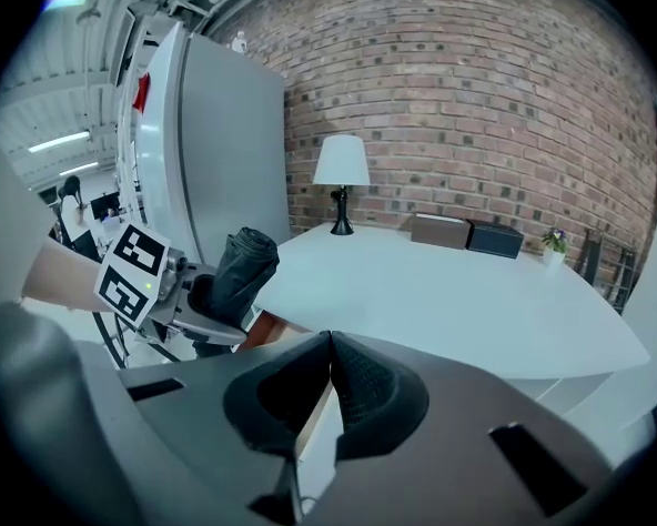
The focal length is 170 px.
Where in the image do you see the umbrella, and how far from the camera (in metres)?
(242, 272), 0.167 metres

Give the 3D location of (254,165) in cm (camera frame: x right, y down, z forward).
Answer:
(-29.3, -37.7, 56.8)

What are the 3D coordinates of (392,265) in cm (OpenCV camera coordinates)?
(16.7, 0.8, 42.0)

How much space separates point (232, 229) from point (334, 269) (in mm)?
410

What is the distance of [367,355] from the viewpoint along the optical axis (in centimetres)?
7.8

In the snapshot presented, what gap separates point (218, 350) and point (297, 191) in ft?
2.651

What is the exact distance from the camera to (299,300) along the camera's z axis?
0.315 metres

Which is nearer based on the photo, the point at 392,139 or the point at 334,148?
the point at 334,148

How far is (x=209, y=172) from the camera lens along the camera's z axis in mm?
415

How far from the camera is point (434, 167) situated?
0.514m

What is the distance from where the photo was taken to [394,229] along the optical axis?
69.8 cm

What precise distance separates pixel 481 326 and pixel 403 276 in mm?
193

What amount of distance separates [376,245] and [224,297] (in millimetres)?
471

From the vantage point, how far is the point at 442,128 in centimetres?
43.2

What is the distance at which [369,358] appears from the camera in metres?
0.077

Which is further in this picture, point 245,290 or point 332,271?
point 332,271

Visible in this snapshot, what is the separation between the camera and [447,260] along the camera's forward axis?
0.431 m
